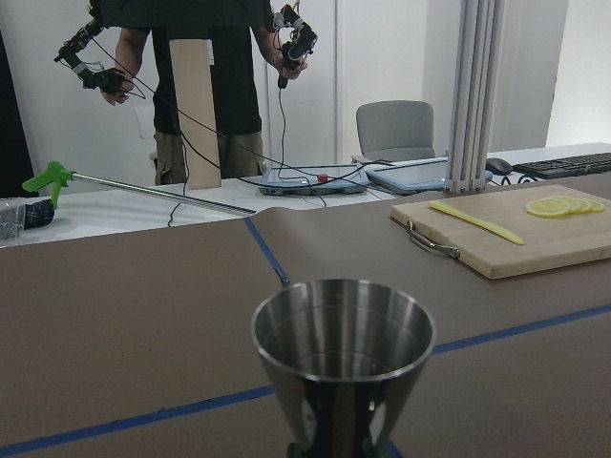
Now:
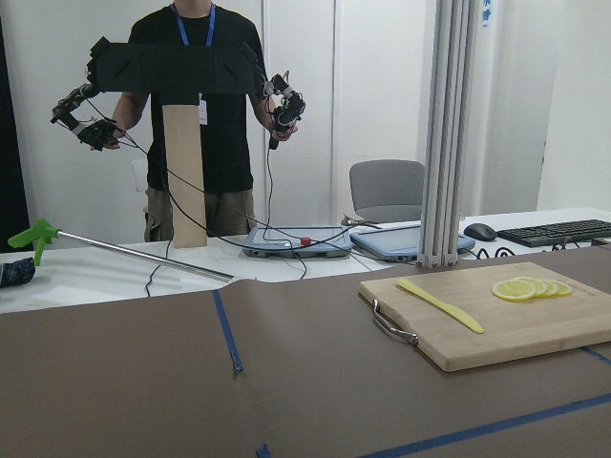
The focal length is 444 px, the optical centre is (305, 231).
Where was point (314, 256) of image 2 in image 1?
[331, 193]
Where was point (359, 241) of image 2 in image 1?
[375, 178]
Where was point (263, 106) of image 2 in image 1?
[272, 42]
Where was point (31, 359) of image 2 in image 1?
[77, 280]
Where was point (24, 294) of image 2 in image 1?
[47, 233]
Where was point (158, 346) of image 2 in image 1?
[202, 266]
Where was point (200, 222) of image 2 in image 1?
[214, 162]
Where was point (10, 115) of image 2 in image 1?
[4, 63]
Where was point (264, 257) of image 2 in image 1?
[281, 195]
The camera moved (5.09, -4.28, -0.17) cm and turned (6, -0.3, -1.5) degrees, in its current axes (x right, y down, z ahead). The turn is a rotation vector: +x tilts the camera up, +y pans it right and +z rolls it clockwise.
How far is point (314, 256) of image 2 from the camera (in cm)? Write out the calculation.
Same point in image 1: (331, 193)
Lens distortion: small
With the camera's turn undone = (331, 193) rotated by (-6, 0.3, 1.5) degrees = (334, 240)
Disparity in x = 334 - 314 = 20 px
Pixels from centre = 334 - 305 = 29 px
Depth = (focal length * move right - pixels from centre * move ahead) / disparity = (444 * 5.09 - 29 * (-0.17)) / 20 = (2259.96 - (-4.93)) / 20 = 2264.89 / 20 = 113.2 cm
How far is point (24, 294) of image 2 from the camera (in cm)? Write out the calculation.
Same point in image 1: (47, 233)
Lens distortion: small
With the camera's turn undone = (47, 233) rotated by (-6, 0.3, 1.5) degrees = (48, 273)
Disparity in x = 48 - 24 = 24 px
Pixels from centre = 48 - 305 = -257 px
Depth = (focal length * move right - pixels from centre * move ahead) / disparity = (444 * 5.09 - (-257) * (-0.17)) / 24 = (2259.96 - 43.69) / 24 = 2216.27 / 24 = 92.3 cm
